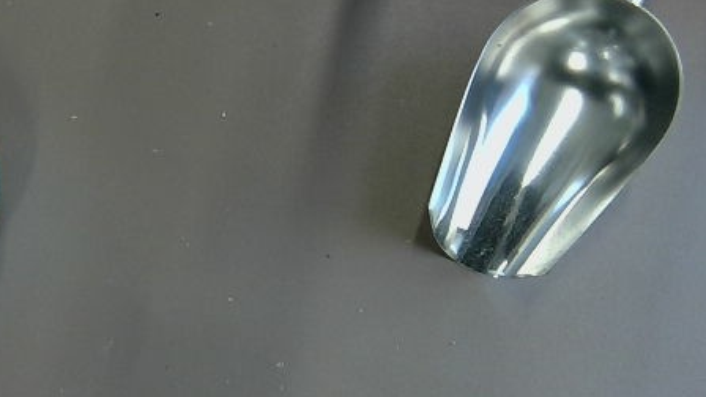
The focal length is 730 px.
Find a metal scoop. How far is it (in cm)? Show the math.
Pixel: (550, 134)
Endpoints: (522, 8), (670, 124)
Span in the image = sqrt((670 - 522)^2 + (124 - 8)^2) = 188 px
Real span: about 8.9 cm
Distance = focal length * real span / span in the image = 730 * 8.9 / 188 = 34.6 cm
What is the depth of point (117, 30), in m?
0.412
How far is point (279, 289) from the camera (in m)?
0.388
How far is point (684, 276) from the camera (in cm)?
38.0
